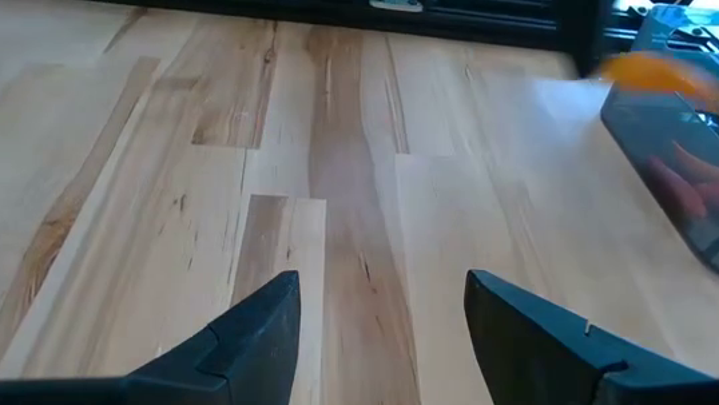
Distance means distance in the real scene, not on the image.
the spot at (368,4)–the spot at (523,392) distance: 15 in
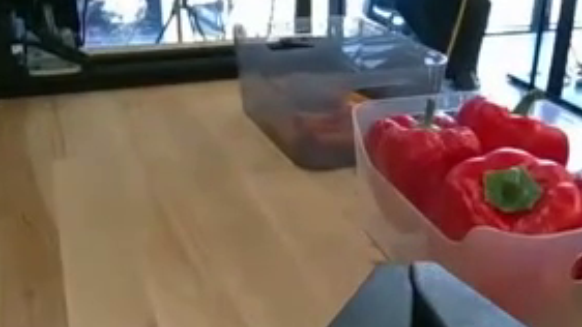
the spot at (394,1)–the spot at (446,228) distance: 118 in
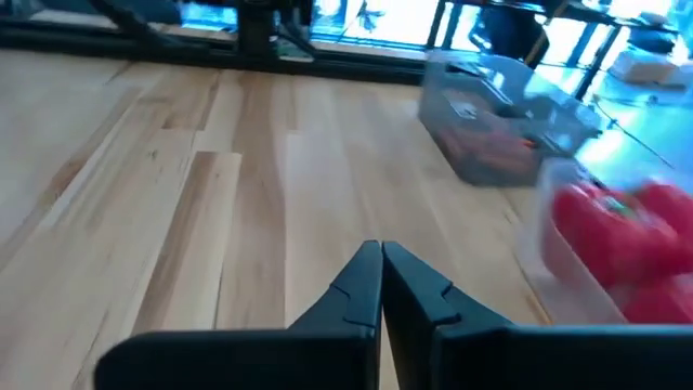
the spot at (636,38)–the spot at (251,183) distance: 201 in
